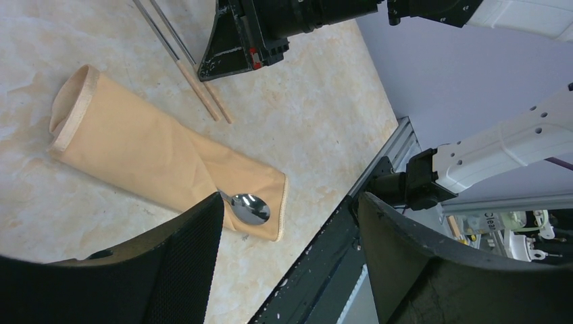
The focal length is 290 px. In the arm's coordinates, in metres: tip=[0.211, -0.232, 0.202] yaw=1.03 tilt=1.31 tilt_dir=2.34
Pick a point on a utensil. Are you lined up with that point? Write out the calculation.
Utensil: pixel (251, 209)
Going straight down, the gripper lands at: (154, 229)
Gap right in the picture ≈ 0.095 m
Gap up in the picture ≈ 0.028 m
Picture right, in the arm's axes = (cos(yaw), sin(yaw)) = (cos(1.03), sin(1.03)) = (0.515, 0.857)
Picture up, in the arm's axes = (-sin(yaw), cos(yaw)) = (-0.857, 0.515)
Move = gap right * picture right + gap up * picture up = 0.095 * (0.515, 0.857) + 0.028 * (-0.857, 0.515) = (0.025, 0.096) m
Goal = tip + move = (0.211, -0.232) + (0.025, 0.096) = (0.236, -0.136) m
Distance to move = sqrt(0.025^2 + 0.096^2) = 0.099 m
Lined up (within 0.02 m)? 0.099 >= 0.02, so no
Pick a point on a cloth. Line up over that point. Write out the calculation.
Cloth: pixel (120, 140)
Going straight down, the gripper lands at: (154, 229)
Gap right in the picture ≈ -0.049 m
Gap up in the picture ≈ 0.068 m
Picture right, in the arm's axes = (cos(yaw), sin(yaw)) = (cos(1.03), sin(1.03)) = (0.515, 0.857)
Picture up, in the arm's axes = (-sin(yaw), cos(yaw)) = (-0.857, 0.515)
Move = gap right * picture right + gap up * picture up = -0.049 * (0.515, 0.857) + 0.068 * (-0.857, 0.515) = (-0.084, -0.007) m
Goal = tip + move = (0.211, -0.232) + (-0.084, -0.007) = (0.127, -0.239) m
Distance to move = sqrt((-0.084)^2 + (-0.007)^2) = 0.084 m
Already lined up (within 0.02 m)? 0.084 >= 0.02, so no
